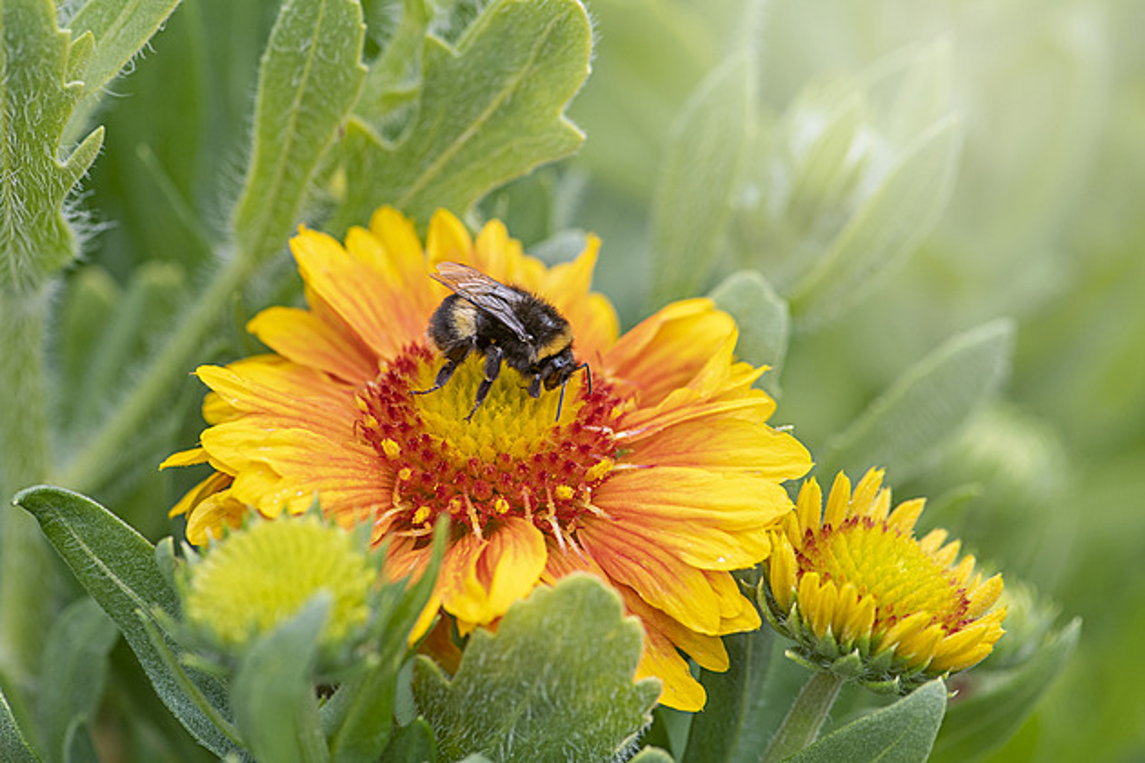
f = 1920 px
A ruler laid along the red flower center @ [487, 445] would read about 3 centimetres.
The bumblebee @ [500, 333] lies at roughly 20 centimetres from the camera.
